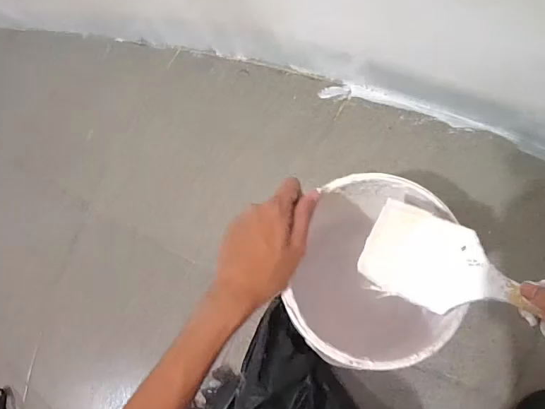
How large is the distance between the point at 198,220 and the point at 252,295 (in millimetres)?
400

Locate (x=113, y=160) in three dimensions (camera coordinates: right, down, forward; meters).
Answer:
(-0.324, -0.092, 0.837)

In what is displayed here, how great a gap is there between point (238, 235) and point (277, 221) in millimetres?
35

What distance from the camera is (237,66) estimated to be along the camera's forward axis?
0.798 m

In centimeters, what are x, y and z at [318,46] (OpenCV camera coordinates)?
(6.3, -25.0, 65.6)

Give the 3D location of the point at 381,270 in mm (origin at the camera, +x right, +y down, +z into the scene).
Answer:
(94, 57, 364)

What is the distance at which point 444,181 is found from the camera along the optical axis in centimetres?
59.5

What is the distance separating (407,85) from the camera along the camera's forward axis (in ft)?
2.028

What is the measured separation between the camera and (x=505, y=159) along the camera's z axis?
1.894ft

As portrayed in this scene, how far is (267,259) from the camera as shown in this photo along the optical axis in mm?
350

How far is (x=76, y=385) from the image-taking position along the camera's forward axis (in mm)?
707

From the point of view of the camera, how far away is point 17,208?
91.6 cm

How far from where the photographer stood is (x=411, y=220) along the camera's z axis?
358 millimetres

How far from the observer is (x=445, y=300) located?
33.3cm
